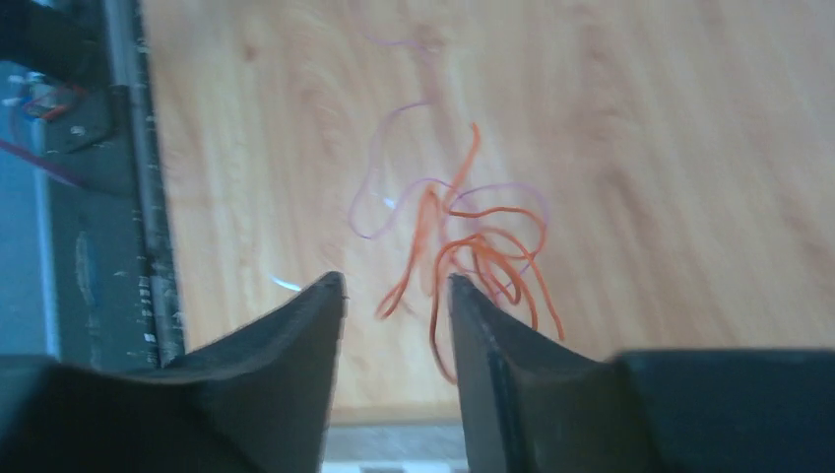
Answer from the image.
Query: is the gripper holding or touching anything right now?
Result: It looks close to or touching an orange strand near the fingertips, but I can't tell if it's gripped.
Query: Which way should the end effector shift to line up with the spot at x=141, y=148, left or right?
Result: Left, I think.
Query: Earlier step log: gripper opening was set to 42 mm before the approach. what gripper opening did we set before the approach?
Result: 42 mm
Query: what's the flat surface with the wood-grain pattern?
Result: a tabletop or wooden board
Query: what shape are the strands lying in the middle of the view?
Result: thin, curvy and looped
